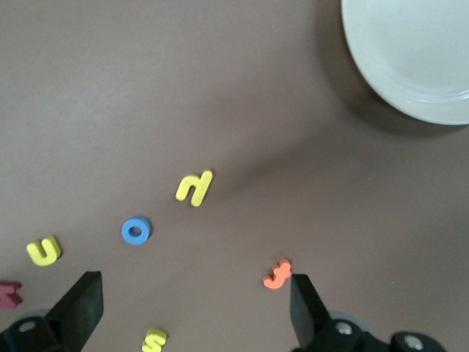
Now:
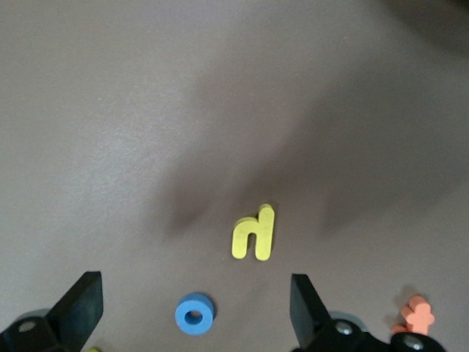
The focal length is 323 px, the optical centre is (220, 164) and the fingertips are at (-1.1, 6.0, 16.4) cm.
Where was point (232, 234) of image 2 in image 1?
[180, 183]
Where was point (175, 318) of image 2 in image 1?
[121, 229]
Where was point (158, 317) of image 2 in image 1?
[109, 226]
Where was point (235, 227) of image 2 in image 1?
[183, 178]
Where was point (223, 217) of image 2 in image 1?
[176, 170]
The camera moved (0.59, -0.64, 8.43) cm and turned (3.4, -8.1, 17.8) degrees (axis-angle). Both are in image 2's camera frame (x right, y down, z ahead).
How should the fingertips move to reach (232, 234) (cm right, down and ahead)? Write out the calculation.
Match in image 1: (180, 183)
Lens distortion: small
Corrected for the turn = (180, 183) rotated by (-3.4, 8.1, -17.8) degrees = (236, 206)
Disparity in y = 206 - 234 = -28 px
Pixels from centre = 206 - 164 = 42 px
Depth = (focal length × move down - pixels from centre × move ahead) / disparity = (323 × (-0.64) - 42 × 8.43) / (-28) = (-206.72 - 354.06) / (-28) = -560.78 / (-28) = 20.0 cm
Right of the camera = (x - centre x) × depth / focal length = (232 - 220) × 20.0 / 323 = 0.7 cm
Down from the camera = (y - centre y) × depth / focal length = (234 - 164) × 20.0 / 323 = 4.3 cm
From the fingertips = (right, down, depth) - fingertips = (0.7, 4.3, 20.0) - (-1.1, 6.0, 16.4) = (1.8, -1.7, 3.6) cm
Between the fingers? no
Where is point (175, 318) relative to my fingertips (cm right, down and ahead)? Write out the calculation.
Match in image 1: (121, 229)
Lens distortion: small
Corrected for the turn = (121, 229) rotated by (-3.4, 8.1, -17.8) degrees = (194, 267)
Disparity in y = 267 - 318 = -51 px
Pixels from centre = 267 - 164 = 103 px
Depth = (focal length × move down - pixels from centre × move ahead) / disparity = (323 × (-0.64) - 103 × 8.43) / (-51) = (-206.72 - 868.29) / (-51) = -1075.01 / (-51) = 21.1 cm
Right of the camera = (x - centre x) × depth / focal length = (175 - 220) × 21.1 / 323 = -2.9 cm
Down from the camera = (y - centre y) × depth / focal length = (318 - 164) × 21.1 / 323 = 10.1 cm
From the fingertips = (right, down, depth) - fingertips = (-2.9, 10.1, 21.1) - (-1.1, 6.0, 16.4) = (-1.8, 4.1, 4.7) cm
Between the fingers? no
